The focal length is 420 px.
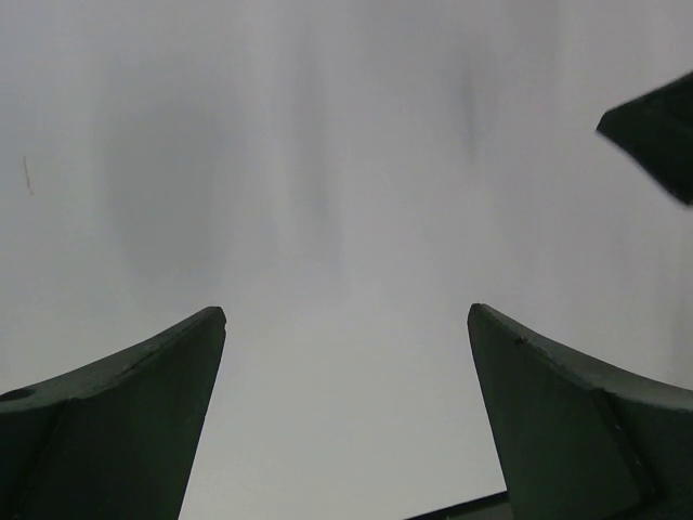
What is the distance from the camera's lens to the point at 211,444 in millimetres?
320

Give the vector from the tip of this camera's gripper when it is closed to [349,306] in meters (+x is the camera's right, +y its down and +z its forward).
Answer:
(0.003, 0.017, 0.189)

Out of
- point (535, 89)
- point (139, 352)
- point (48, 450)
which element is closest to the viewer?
point (48, 450)

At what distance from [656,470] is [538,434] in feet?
0.12

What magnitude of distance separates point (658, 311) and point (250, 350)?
411 mm

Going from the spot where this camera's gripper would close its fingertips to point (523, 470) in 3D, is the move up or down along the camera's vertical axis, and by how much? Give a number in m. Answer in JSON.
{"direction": "down", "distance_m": 0.034}

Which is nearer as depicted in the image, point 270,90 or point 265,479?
point 270,90

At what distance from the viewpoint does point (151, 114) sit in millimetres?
287

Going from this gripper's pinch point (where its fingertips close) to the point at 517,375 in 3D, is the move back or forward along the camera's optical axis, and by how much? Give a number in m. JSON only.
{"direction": "back", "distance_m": 0.043}

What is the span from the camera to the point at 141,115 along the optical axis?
28.5cm

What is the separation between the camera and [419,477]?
14.60 inches

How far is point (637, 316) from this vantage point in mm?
422

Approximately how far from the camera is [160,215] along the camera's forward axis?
0.966 feet

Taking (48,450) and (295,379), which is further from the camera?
(295,379)

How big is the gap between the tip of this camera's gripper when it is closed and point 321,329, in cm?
18.9

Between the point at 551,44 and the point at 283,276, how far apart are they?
1.013 ft

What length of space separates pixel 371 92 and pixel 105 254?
0.23 meters

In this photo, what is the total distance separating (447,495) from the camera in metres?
0.38

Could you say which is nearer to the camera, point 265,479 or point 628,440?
point 628,440

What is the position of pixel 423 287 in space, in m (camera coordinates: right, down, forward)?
(0.064, 0.021, 0.355)

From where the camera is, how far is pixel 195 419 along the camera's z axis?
0.12 metres

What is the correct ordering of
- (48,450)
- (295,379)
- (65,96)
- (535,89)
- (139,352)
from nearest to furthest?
(48,450), (139,352), (65,96), (295,379), (535,89)

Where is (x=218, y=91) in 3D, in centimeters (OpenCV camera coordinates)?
(-9.1, -12.1, 29.6)

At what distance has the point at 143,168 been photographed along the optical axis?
0.948 feet

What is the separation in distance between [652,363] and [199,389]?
482 mm

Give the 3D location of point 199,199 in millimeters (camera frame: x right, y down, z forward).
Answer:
(-105, -45, 300)

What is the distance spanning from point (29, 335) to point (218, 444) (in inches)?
5.95
